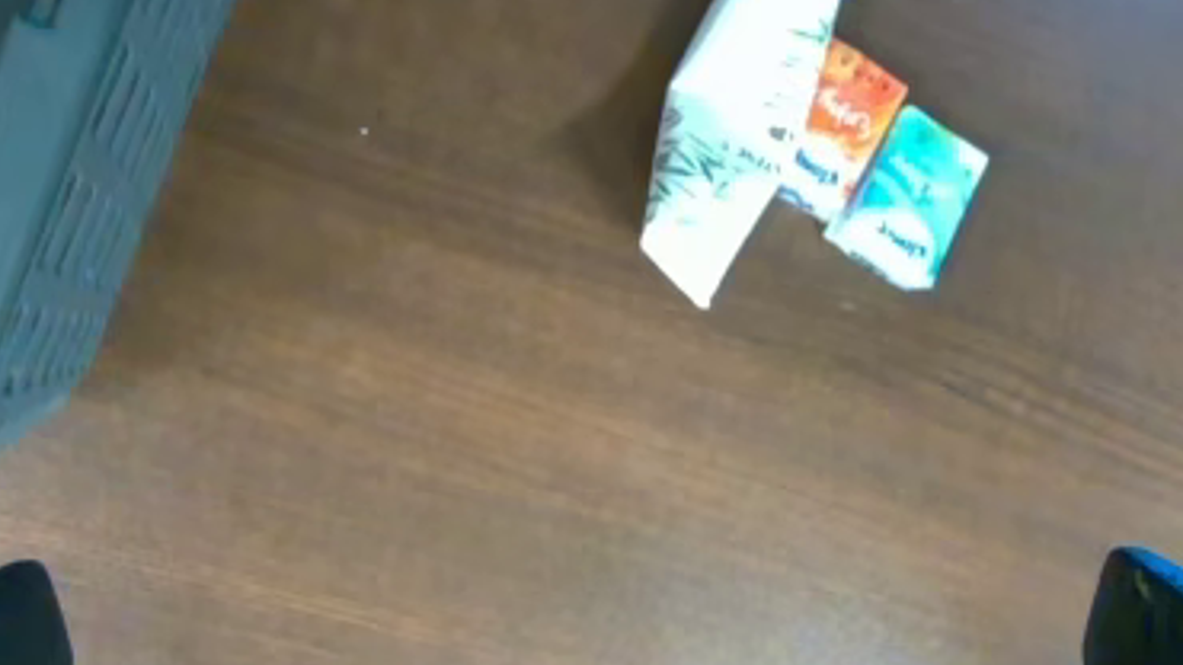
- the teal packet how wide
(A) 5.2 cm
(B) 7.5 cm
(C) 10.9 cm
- A
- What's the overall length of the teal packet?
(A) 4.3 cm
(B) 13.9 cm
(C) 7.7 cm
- C
